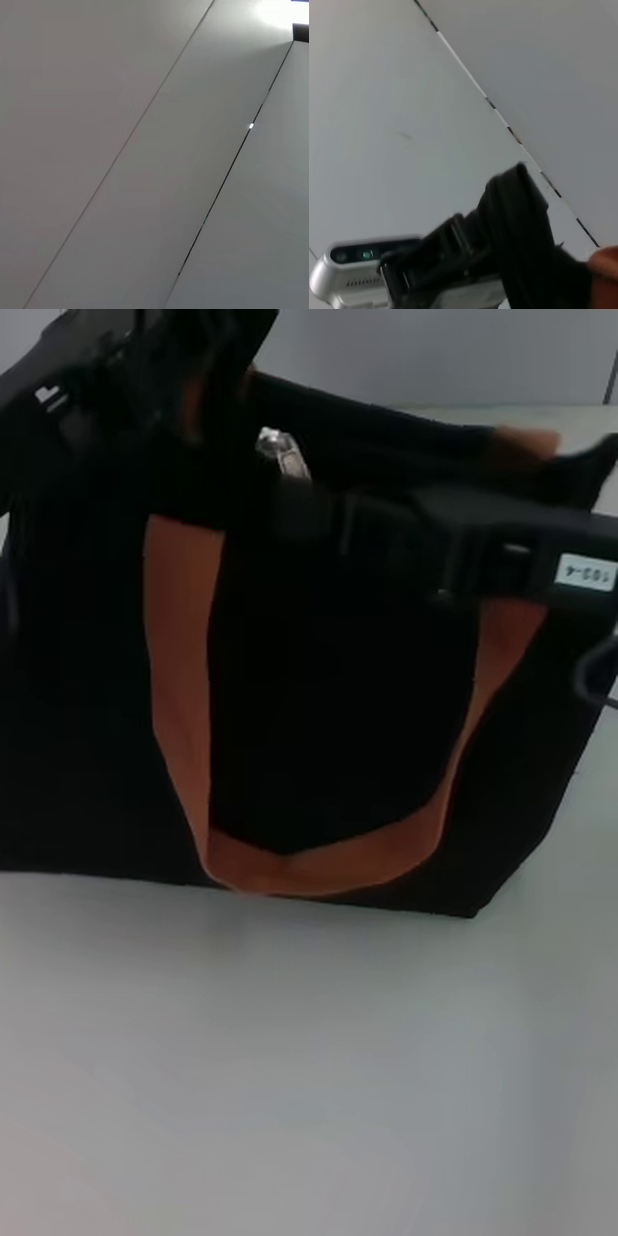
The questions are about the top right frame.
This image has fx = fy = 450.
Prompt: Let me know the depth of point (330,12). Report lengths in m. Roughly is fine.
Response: 0.79 meters.

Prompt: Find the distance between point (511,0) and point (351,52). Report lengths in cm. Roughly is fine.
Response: 31 centimeters.

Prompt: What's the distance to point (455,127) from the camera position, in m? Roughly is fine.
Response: 0.80 meters.

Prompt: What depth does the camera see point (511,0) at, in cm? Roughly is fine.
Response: 61 centimeters.

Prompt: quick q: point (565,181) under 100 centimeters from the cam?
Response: Yep.

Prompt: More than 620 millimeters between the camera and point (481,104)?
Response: Yep.

